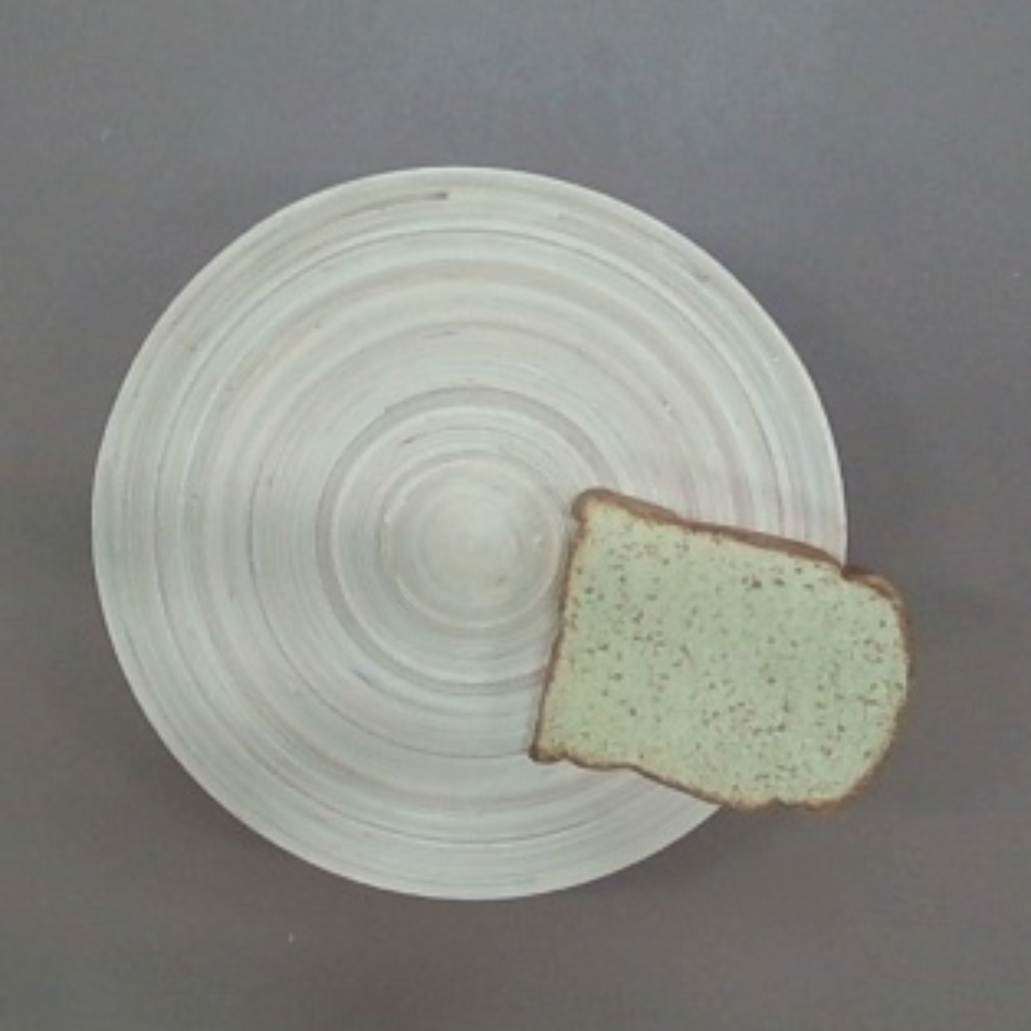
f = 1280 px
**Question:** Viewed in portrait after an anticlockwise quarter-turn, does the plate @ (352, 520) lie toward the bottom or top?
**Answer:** Bottom

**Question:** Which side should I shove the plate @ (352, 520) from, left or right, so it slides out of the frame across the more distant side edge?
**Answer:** Left

